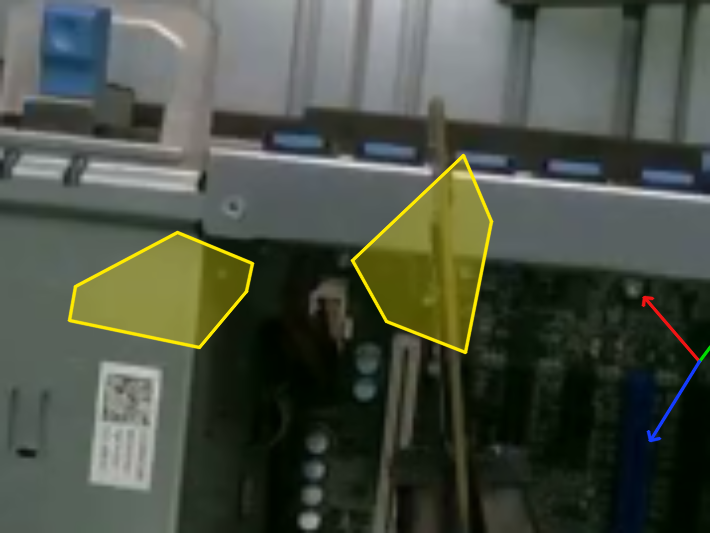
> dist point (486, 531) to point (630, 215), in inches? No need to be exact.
4 inches
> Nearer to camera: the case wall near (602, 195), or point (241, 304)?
the case wall near (602, 195)
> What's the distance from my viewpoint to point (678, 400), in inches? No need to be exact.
14 inches
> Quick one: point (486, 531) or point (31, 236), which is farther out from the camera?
point (31, 236)
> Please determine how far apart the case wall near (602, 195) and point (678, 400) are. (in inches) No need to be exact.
7 inches
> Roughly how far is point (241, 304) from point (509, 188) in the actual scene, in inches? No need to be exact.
4 inches
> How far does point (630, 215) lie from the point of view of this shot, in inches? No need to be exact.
8 inches
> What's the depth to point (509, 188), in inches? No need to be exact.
8 inches
